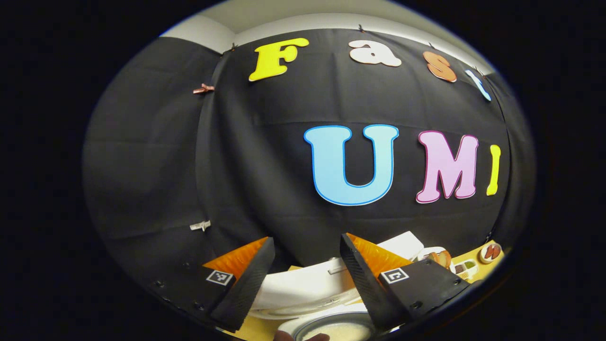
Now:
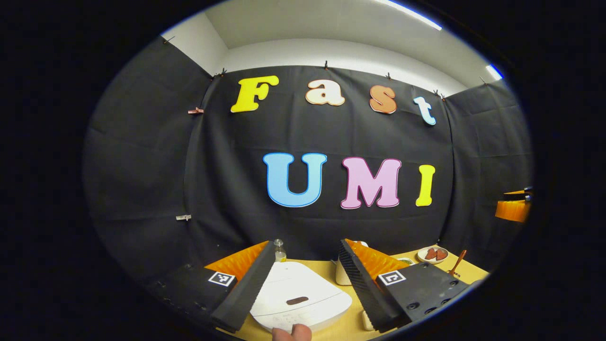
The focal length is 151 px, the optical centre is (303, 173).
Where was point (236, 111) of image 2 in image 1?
[257, 79]
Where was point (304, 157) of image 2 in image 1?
[366, 130]
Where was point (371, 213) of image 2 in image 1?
[448, 207]
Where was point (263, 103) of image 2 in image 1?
[293, 65]
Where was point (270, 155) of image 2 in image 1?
[315, 130]
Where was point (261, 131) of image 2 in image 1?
[296, 99]
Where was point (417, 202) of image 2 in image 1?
[488, 191]
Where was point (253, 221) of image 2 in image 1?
[296, 229]
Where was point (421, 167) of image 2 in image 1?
[492, 148]
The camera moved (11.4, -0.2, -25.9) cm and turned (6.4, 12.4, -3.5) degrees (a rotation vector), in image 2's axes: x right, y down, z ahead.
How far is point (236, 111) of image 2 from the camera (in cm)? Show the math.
In image 1: (257, 79)
Lens distortion: too large to triangulate
Estimated depth ≈ 78.6 cm
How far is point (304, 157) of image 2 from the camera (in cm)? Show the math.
In image 1: (366, 130)
Lens distortion: too large to triangulate
Estimated depth ≈ 77.2 cm
